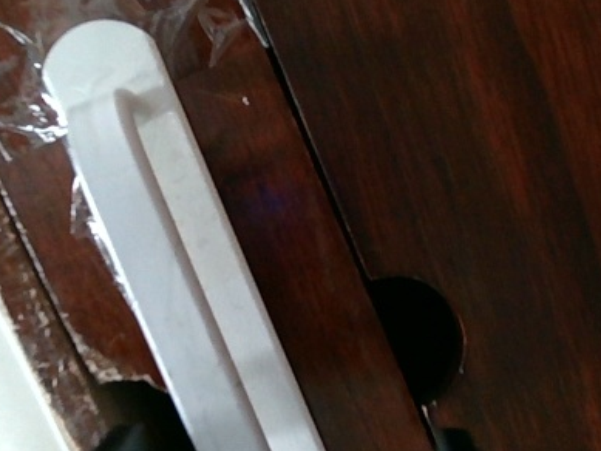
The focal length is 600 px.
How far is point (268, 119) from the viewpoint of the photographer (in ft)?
0.536

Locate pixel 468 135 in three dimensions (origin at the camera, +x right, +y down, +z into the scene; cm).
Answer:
(4.7, -2.5, 16.6)

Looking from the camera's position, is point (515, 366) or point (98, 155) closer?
point (98, 155)

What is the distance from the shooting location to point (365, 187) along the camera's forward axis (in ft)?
0.546

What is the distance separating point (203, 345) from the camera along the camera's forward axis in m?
0.146

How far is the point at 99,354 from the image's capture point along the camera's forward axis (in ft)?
0.556

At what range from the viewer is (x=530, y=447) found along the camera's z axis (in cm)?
17.7

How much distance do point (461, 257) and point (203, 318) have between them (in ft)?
0.245

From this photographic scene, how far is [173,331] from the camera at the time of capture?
146mm

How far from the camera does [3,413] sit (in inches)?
6.74

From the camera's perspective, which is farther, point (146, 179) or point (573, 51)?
point (573, 51)

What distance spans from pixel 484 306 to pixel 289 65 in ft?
0.288

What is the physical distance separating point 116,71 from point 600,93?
0.133m

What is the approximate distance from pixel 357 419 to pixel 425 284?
0.044 m

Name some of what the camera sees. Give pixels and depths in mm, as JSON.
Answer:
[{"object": "long white handle", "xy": [201, 337], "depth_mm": 146}]

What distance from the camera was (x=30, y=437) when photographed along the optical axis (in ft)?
0.564

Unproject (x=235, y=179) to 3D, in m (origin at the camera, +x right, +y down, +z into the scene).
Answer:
(-0.018, -0.013, 0.165)
